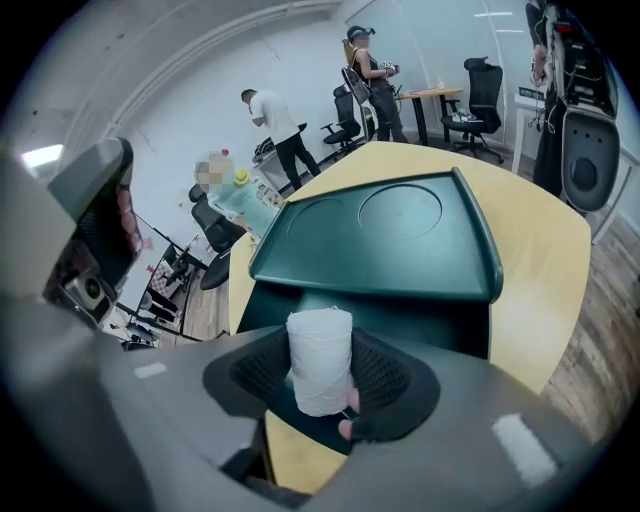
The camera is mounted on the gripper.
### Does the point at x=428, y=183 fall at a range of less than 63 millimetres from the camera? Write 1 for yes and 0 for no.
0

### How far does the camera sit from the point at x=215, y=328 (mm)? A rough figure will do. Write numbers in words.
One thousand two hundred eighty-five millimetres.

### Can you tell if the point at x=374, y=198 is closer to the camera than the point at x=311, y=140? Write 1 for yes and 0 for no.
1

